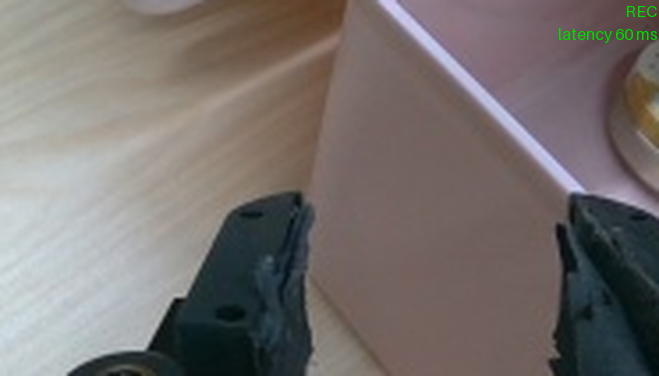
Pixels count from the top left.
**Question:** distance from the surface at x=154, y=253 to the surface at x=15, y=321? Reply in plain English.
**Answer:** 43 millimetres or so.

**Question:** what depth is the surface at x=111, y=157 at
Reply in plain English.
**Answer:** I'd say 257 millimetres.

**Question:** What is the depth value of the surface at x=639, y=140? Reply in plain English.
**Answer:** Estimated at 266 millimetres.

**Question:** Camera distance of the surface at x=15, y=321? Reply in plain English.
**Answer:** 224 millimetres, roughly.

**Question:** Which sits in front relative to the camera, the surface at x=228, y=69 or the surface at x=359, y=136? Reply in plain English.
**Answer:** That would be the surface at x=359, y=136.

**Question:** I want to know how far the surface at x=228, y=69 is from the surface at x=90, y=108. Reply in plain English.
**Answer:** Looks like 50 millimetres.

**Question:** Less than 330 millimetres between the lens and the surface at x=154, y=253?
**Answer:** Yep.

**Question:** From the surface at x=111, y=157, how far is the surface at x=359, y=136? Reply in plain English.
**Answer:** Close to 119 millimetres.

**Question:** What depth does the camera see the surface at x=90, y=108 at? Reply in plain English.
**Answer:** It's 265 millimetres away.

